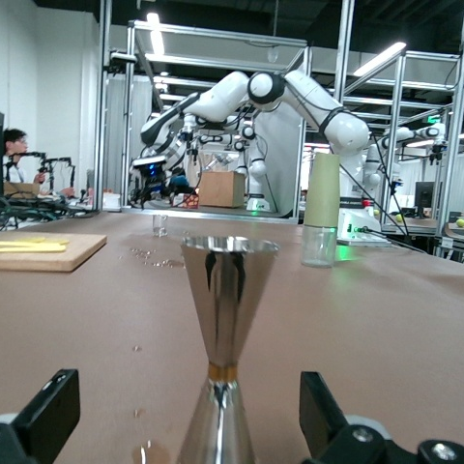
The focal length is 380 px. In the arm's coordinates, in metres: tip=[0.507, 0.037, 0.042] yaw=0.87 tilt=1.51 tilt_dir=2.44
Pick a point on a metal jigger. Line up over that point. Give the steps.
Metal jigger: pixel (227, 268)
Where the gripper would land: (191, 377)
Error right in the image ≈ 0.013 m
Error up in the image ≈ 0.000 m
Image right, in the arm's axes = (cos(yaw), sin(yaw)) = (cos(0.87), sin(0.87)) = (0.645, 0.764)
Image up, in the arm's axes = (-sin(yaw), cos(yaw)) = (-0.764, 0.645)
Move = error right × image right + error up × image up = 0.013 × (0.645, 0.764) + 0.000 × (-0.764, 0.645) = (0.008, 0.010) m
Goal = tip + move = (0.507, 0.037) + (0.008, 0.010) = (0.515, 0.047) m
Distance to move = √(0.008² + 0.010²) = 0.013 m
Lined up before moving (within 0.02 m)? 0.013 < 0.02, so yes
